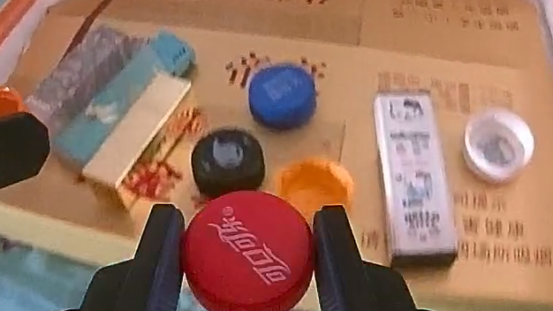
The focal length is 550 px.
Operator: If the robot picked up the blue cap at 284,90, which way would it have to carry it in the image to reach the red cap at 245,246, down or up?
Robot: down
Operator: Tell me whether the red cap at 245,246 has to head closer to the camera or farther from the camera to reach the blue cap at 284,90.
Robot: farther
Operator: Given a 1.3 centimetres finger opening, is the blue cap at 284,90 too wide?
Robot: yep
